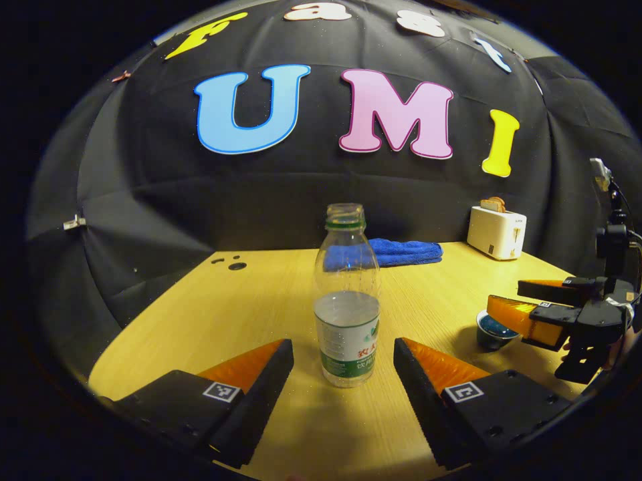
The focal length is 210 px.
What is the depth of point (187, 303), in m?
0.337
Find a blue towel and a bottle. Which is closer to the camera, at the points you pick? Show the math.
Blue towel: pixel (393, 252), depth ≈ 55.1 cm
Bottle: pixel (346, 262), depth ≈ 15.4 cm
Comparison: 15.4 < 55.1
Answer: bottle
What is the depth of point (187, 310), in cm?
31.5
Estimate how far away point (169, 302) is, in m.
0.327
